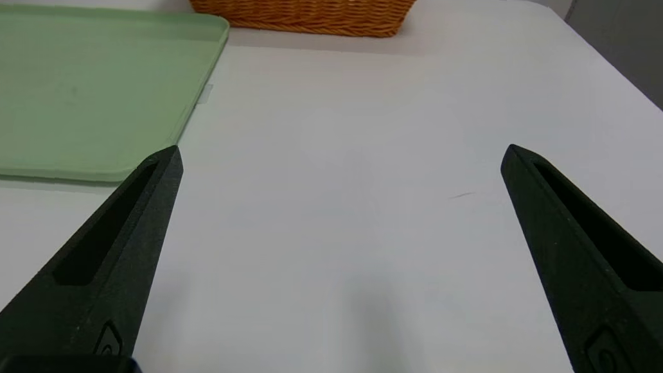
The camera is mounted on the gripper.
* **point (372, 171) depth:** 0.29 m
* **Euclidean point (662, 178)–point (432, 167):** 0.17 m
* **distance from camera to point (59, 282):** 0.07 m
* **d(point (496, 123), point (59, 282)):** 0.34 m
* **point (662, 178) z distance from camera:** 0.31 m
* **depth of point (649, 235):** 0.27 m
